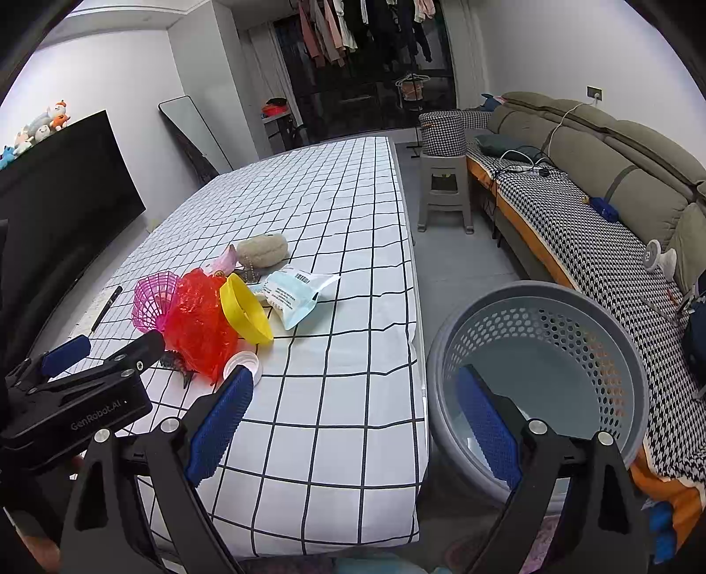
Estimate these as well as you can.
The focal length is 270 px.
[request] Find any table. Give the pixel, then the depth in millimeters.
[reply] (336, 389), 216 mm
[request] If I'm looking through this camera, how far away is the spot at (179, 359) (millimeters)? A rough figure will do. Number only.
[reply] 255
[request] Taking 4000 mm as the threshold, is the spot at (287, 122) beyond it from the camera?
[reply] no
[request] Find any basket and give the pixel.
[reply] (574, 309)
